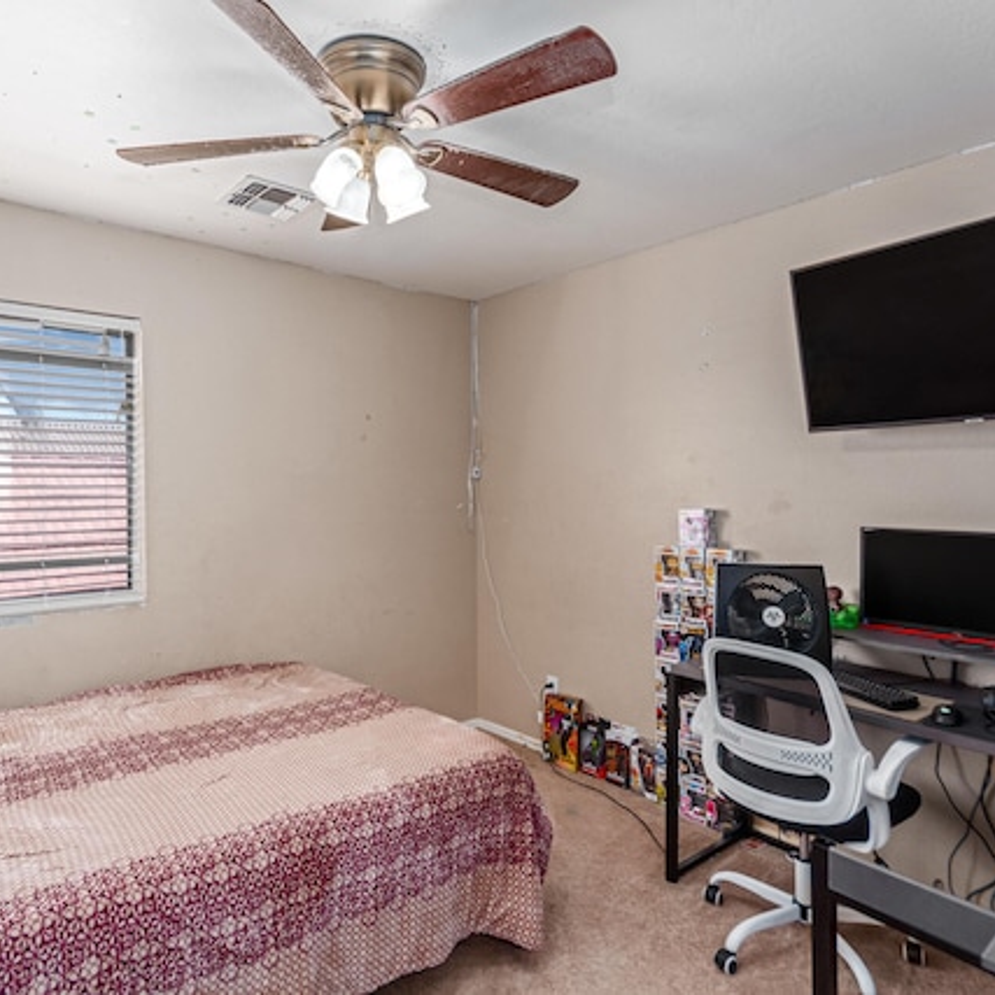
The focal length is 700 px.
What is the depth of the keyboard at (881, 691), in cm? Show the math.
Edges: (834, 677), (919, 704)
Actual size ≈ 27.0 cm
Size in the image = sqrt((919 - 834)^2 + (704 - 677)^2) = 89 px
Depth = focal length * actual size / size in the image = 700 * 27.0 / 89 = 212.4 cm
